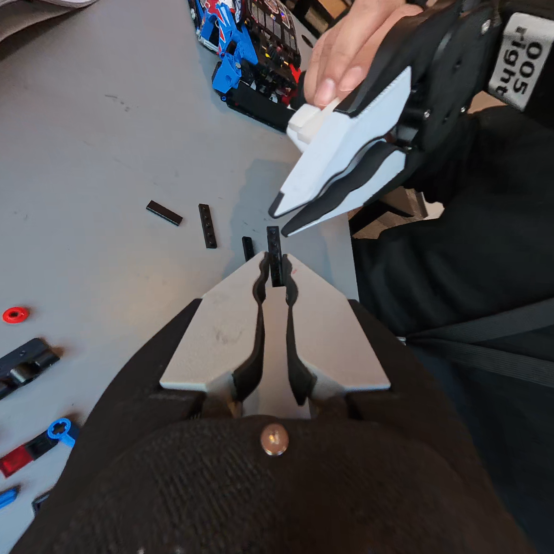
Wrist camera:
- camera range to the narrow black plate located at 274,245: 15.1 centimetres
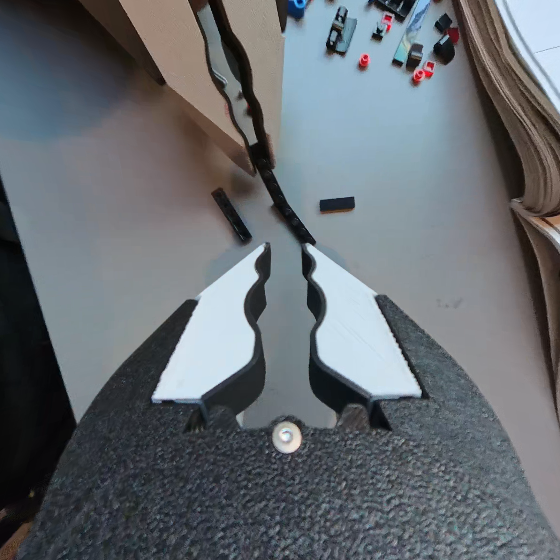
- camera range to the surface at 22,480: 23.5 centimetres
